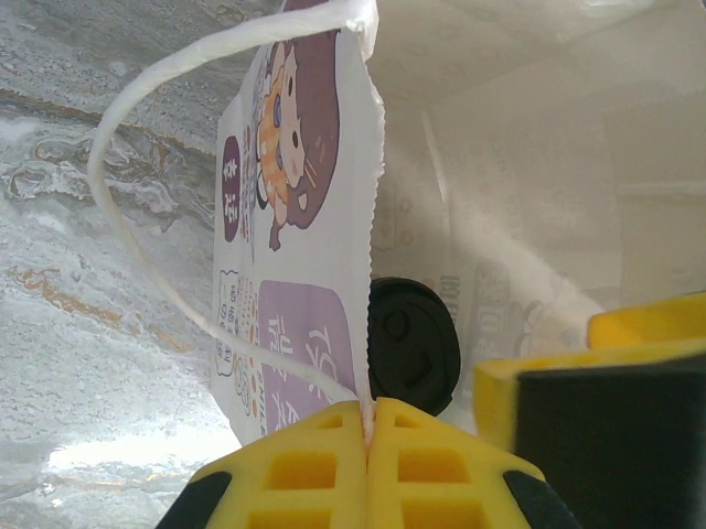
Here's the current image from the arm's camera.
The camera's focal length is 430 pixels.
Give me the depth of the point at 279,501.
5.8cm
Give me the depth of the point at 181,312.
31.8cm
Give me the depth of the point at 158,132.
31.0cm
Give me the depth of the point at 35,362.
27.9cm
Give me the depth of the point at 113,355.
29.8cm
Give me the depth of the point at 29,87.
27.6cm
